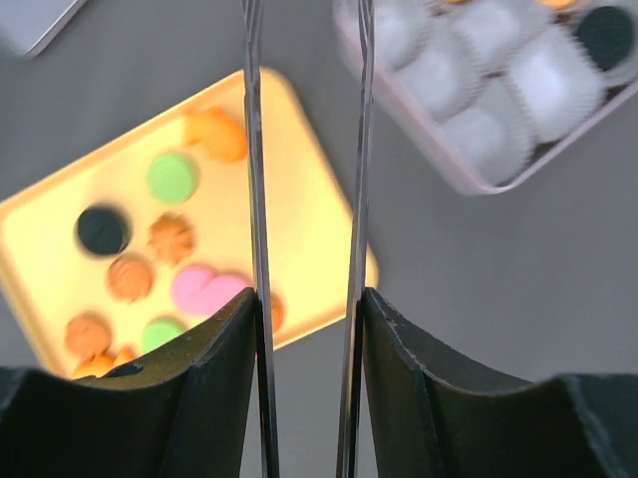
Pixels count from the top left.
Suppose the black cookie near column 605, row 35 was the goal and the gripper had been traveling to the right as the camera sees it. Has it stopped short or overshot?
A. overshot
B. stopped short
B

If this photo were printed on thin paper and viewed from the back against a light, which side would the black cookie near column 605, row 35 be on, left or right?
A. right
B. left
B

